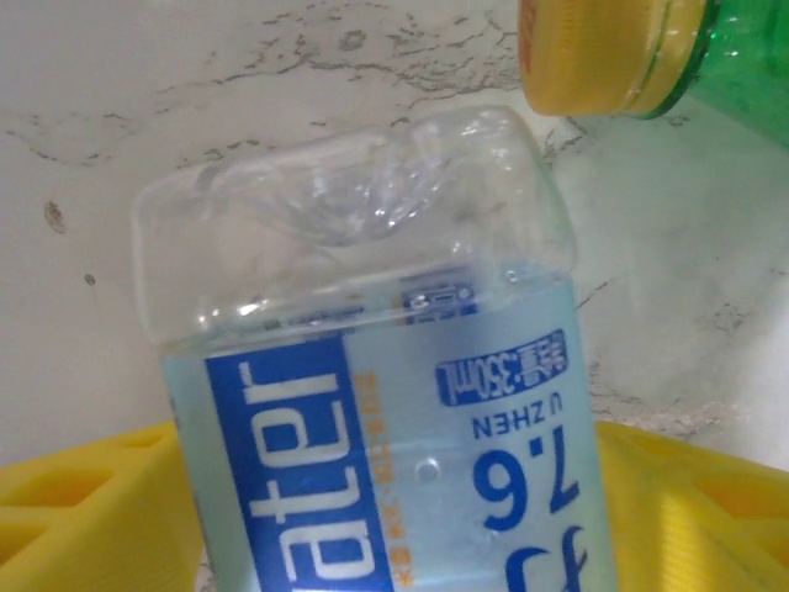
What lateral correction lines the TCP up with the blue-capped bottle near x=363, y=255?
Left by 0.8 centimeters.
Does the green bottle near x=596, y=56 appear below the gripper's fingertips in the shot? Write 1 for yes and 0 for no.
0.
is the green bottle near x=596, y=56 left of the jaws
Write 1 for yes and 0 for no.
0
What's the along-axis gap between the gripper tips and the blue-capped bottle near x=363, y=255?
About 2.5 centimeters.
